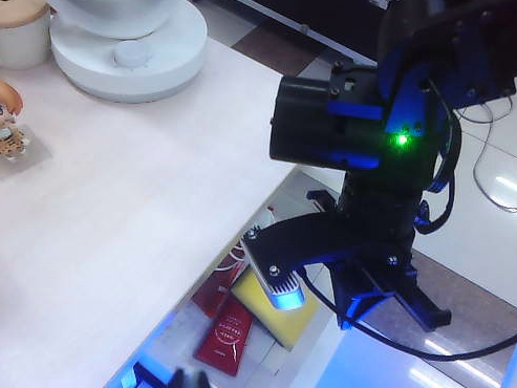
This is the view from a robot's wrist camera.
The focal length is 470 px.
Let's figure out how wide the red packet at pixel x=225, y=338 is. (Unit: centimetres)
4.5

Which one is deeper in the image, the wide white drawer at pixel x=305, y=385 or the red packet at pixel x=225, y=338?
red packet

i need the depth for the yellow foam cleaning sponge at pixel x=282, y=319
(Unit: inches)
23.3

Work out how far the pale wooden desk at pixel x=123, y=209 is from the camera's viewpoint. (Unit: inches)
20.5

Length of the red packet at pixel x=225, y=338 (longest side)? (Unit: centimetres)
8.1

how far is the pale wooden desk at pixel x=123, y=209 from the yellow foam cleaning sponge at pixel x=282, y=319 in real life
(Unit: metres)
0.240

